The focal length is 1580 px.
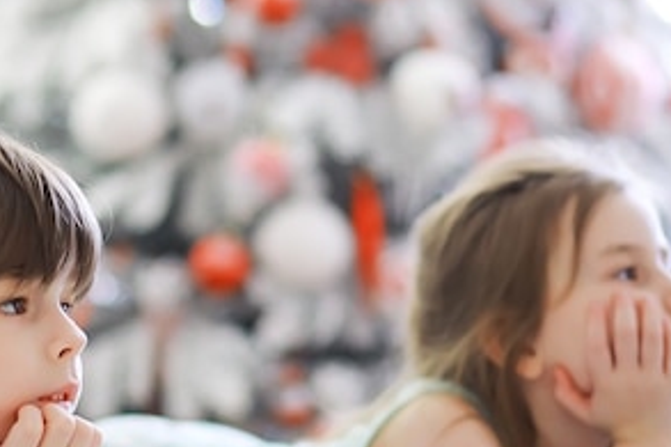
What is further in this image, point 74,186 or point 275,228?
point 275,228

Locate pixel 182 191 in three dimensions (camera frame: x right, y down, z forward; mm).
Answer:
(-287, -60, 2957)

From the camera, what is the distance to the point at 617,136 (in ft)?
10.1

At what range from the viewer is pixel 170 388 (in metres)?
2.82

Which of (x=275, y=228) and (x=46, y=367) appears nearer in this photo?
(x=46, y=367)

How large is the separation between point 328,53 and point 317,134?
0.51 feet

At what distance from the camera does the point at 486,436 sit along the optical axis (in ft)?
5.30

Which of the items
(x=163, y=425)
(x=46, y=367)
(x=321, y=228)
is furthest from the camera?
(x=321, y=228)

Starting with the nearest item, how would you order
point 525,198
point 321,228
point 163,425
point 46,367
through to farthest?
point 46,367 → point 525,198 → point 163,425 → point 321,228

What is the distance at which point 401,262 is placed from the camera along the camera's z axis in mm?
2856

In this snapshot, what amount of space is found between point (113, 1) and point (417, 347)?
1288mm

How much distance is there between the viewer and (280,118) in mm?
2825

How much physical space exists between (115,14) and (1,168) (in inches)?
66.6

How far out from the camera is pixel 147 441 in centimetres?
203

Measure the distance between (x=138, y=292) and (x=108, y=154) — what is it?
0.87 feet

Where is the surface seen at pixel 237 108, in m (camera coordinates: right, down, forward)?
(-0.18, -0.21, 2.84)

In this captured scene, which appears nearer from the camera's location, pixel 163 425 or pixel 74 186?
pixel 74 186

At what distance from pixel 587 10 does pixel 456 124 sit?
42 cm

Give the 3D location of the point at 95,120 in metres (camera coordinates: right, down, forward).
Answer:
(-0.42, -0.18, 2.76)

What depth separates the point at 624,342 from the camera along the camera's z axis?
1603mm

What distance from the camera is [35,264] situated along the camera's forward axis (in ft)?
3.80

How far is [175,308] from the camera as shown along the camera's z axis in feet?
9.44

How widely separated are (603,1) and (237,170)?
81 cm
